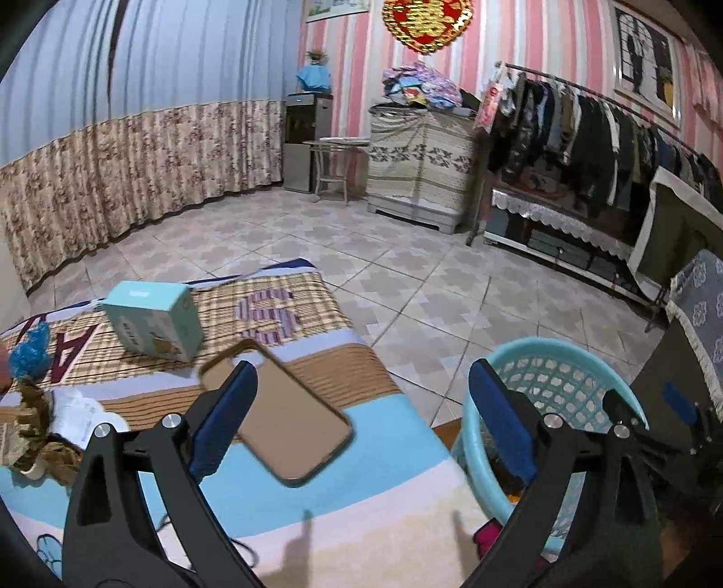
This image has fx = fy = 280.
the depth at the basket seen at x=565, y=350?
0.9 feet

How far back from the lens is the striped bedspread seen at x=362, y=489?
0.5 feet

Which one is farther, camera-wise: the spot at x=235, y=252 or the brown phone case seen at x=289, y=420?
the spot at x=235, y=252

Is the spot at x=309, y=177 further back in the scene than the teal box seen at x=153, y=320? Yes or no?
yes

Please identify which of the spot at x=383, y=236 and the spot at x=345, y=289 is nearest the camera.
the spot at x=345, y=289

Distance of the spot at x=538, y=304 from the lens?
4.2 feet

How far are the basket seen at x=565, y=350 and the teal box seen at x=153, y=320 from each other?
1.5 feet

In three-dimensional space, how far apart are the brown phone case seen at x=289, y=420 and the striped bedspread seen at x=362, y=489?
0.3 feet

